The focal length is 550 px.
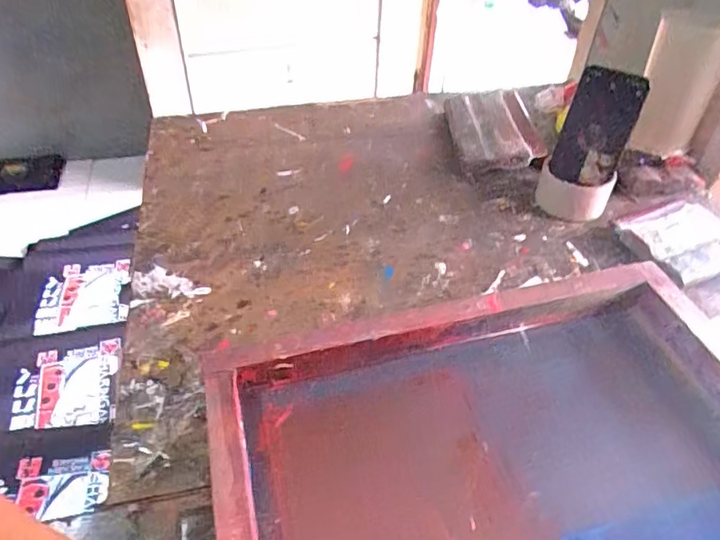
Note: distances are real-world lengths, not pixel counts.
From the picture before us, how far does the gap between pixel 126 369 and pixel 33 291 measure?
1.200 m

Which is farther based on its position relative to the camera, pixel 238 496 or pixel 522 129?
pixel 522 129

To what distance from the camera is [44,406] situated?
1.183 m

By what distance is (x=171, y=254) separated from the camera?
23.89 inches

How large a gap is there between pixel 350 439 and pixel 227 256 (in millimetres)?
267

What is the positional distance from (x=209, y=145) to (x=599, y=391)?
1.966 ft

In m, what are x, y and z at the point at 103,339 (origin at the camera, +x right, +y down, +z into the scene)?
(-0.616, 0.168, 1.312)

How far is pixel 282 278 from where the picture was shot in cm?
58.7

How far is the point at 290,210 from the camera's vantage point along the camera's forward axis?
0.668m

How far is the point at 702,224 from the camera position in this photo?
634mm

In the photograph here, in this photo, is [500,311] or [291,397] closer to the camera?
[291,397]

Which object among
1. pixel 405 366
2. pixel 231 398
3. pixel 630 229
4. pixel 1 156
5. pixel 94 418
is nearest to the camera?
pixel 231 398

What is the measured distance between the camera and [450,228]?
651 mm

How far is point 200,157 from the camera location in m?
0.790

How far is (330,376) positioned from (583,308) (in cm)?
25.7

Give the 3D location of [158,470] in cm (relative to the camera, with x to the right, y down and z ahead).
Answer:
(-15.9, 15.8, 43.1)

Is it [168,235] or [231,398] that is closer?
[231,398]

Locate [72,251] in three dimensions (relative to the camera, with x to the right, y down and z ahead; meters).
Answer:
(-0.839, -0.055, 1.593)

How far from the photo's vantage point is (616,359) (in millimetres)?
503

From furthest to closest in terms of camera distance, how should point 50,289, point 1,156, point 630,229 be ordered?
point 1,156
point 50,289
point 630,229

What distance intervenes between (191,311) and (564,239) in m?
0.428

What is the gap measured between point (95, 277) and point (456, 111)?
3.790ft

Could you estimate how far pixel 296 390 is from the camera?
1.544ft
